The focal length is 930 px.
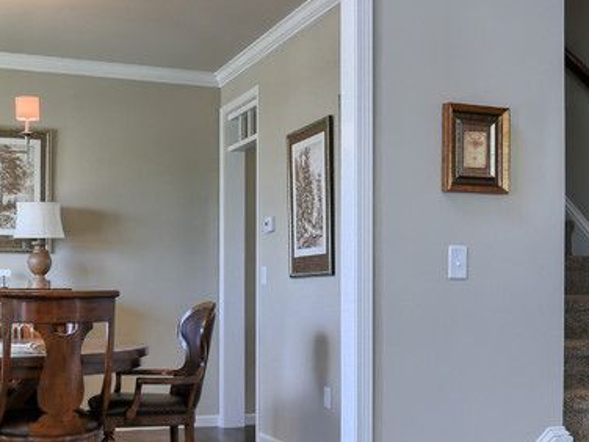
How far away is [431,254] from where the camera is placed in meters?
3.19

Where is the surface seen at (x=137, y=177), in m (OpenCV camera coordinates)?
(-1.11, -0.30, 6.63)

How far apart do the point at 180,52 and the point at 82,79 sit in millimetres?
785

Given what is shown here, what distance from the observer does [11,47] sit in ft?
20.3

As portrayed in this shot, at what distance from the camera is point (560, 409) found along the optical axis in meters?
3.38

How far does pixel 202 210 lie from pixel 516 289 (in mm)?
3779

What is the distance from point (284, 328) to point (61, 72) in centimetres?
241

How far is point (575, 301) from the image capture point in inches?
167

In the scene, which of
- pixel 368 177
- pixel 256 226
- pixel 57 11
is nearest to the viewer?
pixel 368 177

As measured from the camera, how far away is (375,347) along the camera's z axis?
3087 millimetres

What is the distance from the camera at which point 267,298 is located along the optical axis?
593 centimetres

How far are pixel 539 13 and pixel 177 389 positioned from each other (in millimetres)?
2504

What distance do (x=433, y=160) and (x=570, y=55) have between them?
1.79 m

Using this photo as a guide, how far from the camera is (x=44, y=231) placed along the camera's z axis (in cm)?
589

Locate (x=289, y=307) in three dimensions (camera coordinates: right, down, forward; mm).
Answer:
(-32, 526, 5583)

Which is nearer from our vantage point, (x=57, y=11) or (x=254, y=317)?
(x=57, y=11)

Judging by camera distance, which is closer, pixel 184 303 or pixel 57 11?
pixel 57 11

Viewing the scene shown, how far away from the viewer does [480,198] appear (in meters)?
3.28

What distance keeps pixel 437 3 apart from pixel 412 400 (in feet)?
4.47

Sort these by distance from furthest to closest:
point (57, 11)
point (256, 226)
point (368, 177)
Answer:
1. point (256, 226)
2. point (57, 11)
3. point (368, 177)

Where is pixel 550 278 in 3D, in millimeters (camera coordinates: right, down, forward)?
(929, 210, 3377)

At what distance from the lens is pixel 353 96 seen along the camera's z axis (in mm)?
3125

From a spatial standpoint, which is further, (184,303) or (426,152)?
(184,303)
